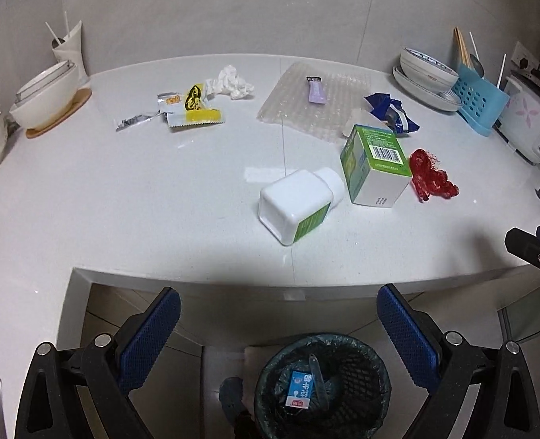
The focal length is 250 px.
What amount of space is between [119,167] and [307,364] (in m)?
0.644

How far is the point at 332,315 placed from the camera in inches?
13.37

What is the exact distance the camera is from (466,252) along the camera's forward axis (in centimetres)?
20.8

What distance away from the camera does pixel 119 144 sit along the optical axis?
276 mm

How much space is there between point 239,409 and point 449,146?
3.246 ft

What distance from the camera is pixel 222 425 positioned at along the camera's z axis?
2.187ft

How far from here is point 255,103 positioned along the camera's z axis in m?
0.341

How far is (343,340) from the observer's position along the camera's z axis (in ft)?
1.476

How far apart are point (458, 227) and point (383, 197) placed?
0.382ft

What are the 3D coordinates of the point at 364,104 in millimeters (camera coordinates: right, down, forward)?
(161, -199, 367)

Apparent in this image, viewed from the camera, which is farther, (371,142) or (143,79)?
(143,79)

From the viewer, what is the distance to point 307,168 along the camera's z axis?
0.260 m

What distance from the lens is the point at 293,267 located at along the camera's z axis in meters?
0.192

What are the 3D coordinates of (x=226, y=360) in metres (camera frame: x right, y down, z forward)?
(-0.170, 0.543, 0.823)

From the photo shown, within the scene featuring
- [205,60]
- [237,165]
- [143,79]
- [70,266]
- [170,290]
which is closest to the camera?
[170,290]

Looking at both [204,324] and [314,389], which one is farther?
[314,389]

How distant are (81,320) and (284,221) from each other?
22.4 cm

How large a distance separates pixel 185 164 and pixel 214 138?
0.176 ft

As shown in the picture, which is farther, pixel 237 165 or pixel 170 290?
pixel 237 165

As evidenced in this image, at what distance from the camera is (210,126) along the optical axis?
11.71 inches

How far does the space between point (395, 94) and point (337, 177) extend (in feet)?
1.280

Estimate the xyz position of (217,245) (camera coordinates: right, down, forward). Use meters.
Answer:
(-0.044, 0.022, 0.200)

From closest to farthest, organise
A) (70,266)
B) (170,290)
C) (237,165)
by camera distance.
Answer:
(170,290) < (70,266) < (237,165)
